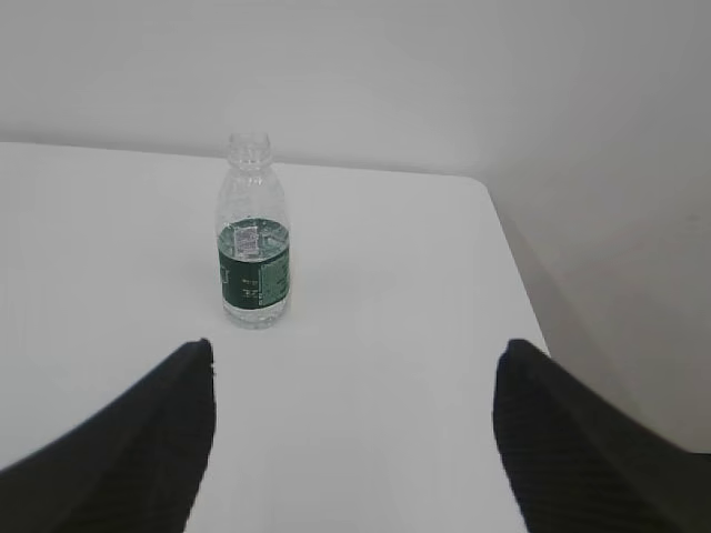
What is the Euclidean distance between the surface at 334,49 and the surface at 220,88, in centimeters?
~14.7 centimeters
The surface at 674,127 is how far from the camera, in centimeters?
~66.9 centimeters
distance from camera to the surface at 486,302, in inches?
~21.6 inches
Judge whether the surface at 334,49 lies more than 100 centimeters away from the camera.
no
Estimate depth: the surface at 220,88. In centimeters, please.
~65.8 centimeters
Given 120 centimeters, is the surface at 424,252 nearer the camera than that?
yes
